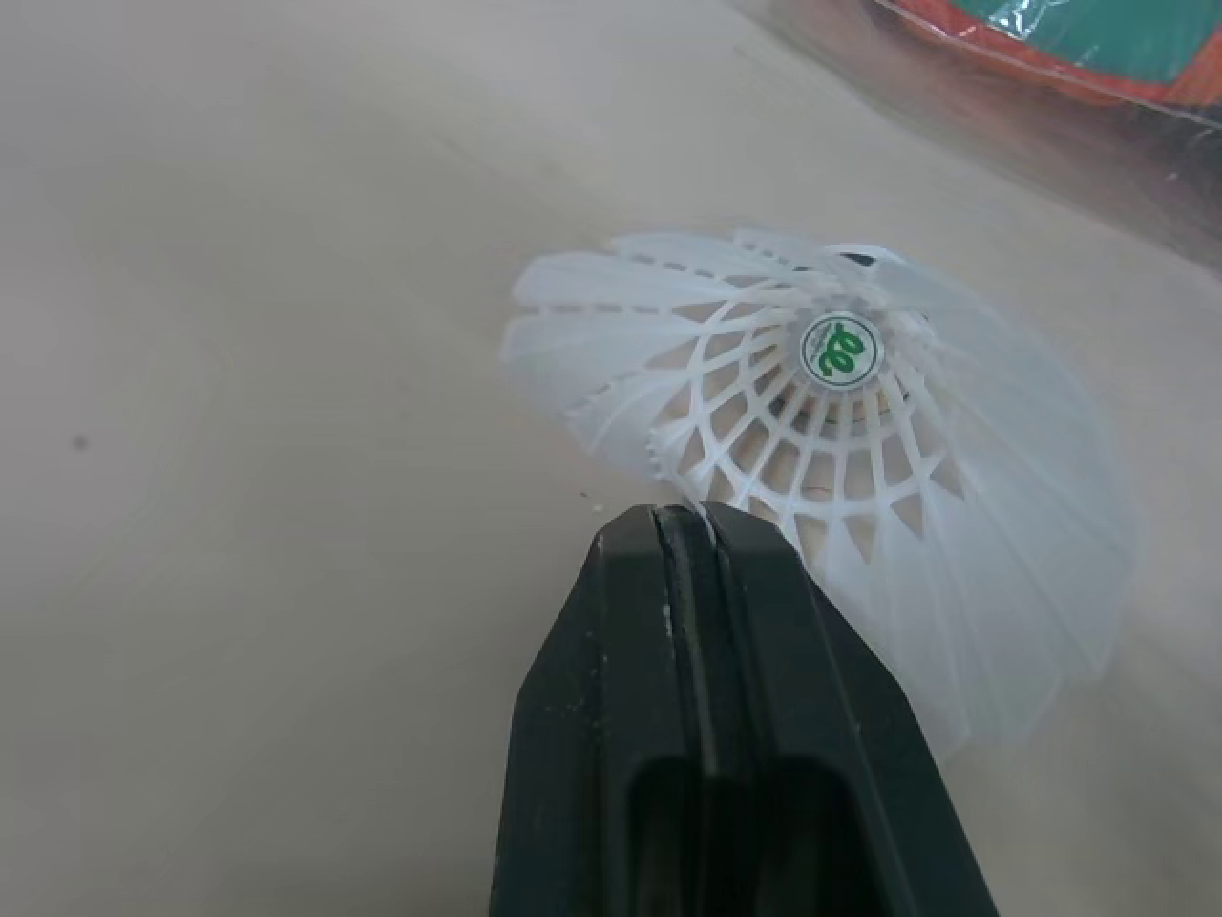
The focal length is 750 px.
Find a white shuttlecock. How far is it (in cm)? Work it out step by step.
Location: (829, 390)
Opposite edges: (629, 237), (1106, 652)
Size in pixels = sqrt((1106 - 629)^2 + (652 - 237)^2) = 632 px
Physical size: about 10.1 cm
Depth = focal length * physical size / size in pixels = 750 * 10.1 / 632 = 12.0 cm
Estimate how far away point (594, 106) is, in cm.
15.3
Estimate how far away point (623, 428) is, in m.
0.117
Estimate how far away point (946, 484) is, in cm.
12.6
